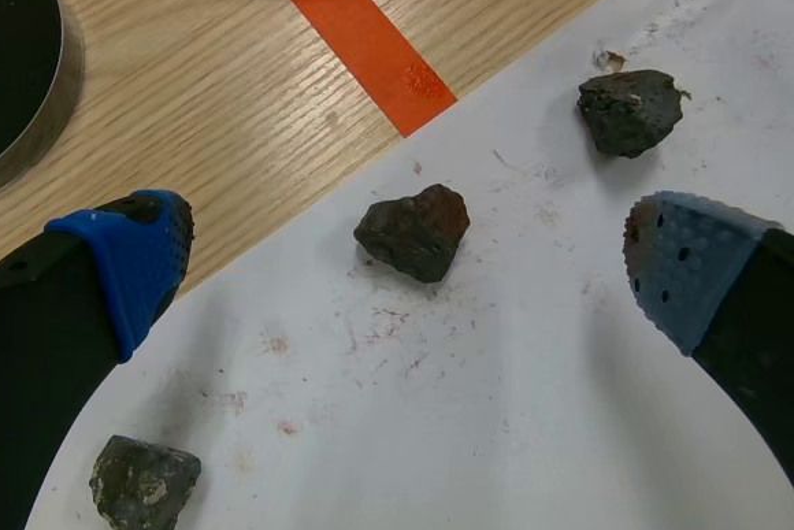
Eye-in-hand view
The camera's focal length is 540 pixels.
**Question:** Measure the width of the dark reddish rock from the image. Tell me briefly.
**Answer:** The dark reddish rock: about 0.9 inches.

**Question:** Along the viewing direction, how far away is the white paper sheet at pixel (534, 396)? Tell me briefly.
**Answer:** Maybe 5.5 inches.

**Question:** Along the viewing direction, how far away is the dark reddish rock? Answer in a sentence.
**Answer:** The dark reddish rock sits about 5.2 inches away.

